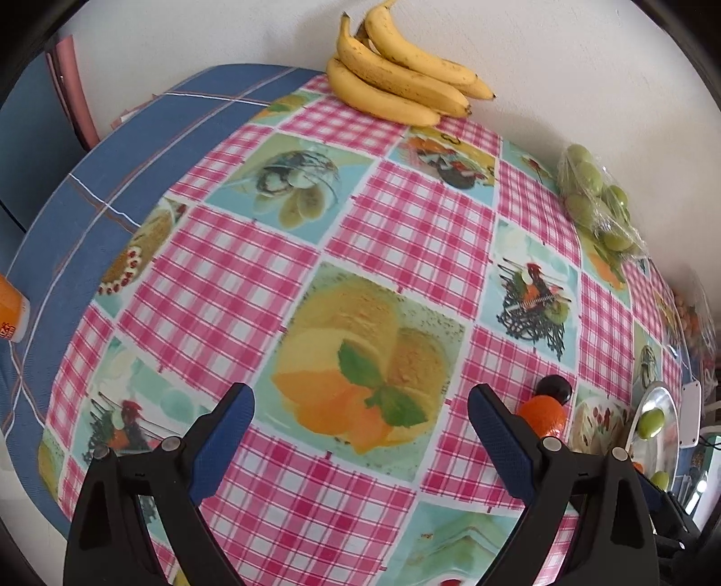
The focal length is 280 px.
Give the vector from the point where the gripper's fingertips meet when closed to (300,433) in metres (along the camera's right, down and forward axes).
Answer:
(-0.035, 0.039, 0.020)

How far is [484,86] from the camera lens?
0.822 feet

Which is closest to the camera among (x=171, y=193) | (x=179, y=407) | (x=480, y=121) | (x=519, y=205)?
(x=179, y=407)

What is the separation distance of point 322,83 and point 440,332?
39.0 centimetres

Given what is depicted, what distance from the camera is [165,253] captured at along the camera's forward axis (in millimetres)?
179

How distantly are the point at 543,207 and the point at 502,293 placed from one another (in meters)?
0.165

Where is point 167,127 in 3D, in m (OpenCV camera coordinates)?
(-0.258, -0.245, 0.243)

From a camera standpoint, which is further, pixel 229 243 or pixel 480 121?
pixel 480 121

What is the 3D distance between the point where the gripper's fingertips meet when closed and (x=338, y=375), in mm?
39

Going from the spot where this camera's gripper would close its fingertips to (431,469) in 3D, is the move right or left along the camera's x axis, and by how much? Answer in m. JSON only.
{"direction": "right", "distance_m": 0.046}

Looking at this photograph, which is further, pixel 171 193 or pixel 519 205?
pixel 519 205

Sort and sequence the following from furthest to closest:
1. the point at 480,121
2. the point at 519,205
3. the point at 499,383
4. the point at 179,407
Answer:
the point at 480,121, the point at 519,205, the point at 499,383, the point at 179,407

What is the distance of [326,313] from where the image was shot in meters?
0.180

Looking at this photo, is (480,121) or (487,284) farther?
(480,121)

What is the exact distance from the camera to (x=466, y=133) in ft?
0.988

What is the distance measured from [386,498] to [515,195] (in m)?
0.314

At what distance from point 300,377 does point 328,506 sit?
8.4 cm

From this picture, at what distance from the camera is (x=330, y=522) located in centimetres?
13.0

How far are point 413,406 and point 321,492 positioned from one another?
0.079 meters

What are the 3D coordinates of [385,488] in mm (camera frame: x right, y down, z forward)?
(16, 109, 144)

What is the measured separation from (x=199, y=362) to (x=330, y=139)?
0.242 metres

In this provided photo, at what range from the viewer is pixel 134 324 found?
15.5 cm

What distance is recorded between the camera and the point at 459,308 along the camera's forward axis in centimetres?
19.6

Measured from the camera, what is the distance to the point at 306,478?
140 millimetres

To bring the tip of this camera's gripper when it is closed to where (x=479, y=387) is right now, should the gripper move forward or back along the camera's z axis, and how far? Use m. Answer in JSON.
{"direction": "back", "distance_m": 0.030}

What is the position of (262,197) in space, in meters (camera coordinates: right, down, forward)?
(-0.081, -0.095, 0.210)

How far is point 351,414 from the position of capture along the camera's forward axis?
0.159 meters
